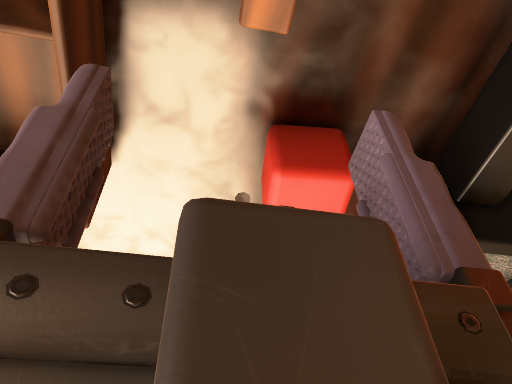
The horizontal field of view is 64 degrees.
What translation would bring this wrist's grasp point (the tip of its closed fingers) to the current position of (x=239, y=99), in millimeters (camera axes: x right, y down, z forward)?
(-5, -29, 92)

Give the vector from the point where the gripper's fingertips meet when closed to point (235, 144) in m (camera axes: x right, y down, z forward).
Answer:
(-0.008, -0.004, 0.115)

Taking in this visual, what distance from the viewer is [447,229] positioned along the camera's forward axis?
10.9cm

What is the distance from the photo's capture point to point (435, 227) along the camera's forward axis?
0.362 feet

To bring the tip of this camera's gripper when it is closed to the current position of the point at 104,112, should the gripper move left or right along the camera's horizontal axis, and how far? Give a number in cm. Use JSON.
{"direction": "left", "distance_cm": 4.5}

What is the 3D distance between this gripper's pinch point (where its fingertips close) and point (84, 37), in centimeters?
8.8

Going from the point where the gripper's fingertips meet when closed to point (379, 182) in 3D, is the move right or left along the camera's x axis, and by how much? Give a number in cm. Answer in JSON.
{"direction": "right", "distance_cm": 4.8}

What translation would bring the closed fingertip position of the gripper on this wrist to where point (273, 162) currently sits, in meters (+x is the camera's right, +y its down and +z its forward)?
(0.015, 0.010, 0.075)

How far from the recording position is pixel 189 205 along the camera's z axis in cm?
5.6

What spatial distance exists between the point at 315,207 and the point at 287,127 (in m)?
0.053

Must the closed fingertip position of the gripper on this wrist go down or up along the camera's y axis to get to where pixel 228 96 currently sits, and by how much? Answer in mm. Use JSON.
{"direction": "up", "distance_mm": 30}

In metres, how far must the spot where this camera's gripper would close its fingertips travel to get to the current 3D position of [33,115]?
0.071

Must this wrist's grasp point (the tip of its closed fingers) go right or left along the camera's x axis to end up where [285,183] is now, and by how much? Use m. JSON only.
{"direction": "right", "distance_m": 0.022}

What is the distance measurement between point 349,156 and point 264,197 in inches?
2.27

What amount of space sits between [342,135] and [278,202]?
0.061 meters

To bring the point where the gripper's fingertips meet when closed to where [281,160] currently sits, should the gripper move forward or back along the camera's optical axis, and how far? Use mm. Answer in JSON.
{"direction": "forward", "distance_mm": 74}

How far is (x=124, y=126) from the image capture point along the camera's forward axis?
25.9 cm

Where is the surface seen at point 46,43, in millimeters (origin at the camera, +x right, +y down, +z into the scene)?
(-111, -79, 216)

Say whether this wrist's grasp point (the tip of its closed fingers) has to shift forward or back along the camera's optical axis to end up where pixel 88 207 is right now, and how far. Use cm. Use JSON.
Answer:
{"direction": "back", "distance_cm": 3.3}

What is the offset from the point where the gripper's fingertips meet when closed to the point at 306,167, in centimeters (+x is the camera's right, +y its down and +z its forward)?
(3.4, 1.4, 7.1)
